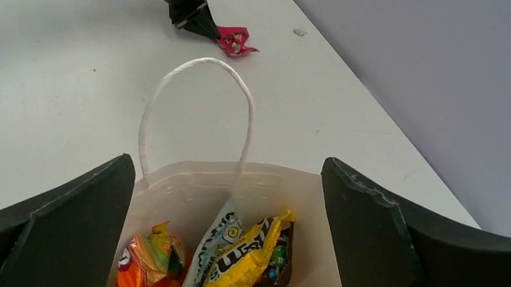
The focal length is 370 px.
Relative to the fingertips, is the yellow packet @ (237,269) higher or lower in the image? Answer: Lower.
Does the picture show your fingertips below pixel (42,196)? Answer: No.
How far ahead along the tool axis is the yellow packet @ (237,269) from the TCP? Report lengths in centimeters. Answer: 1.8 cm.
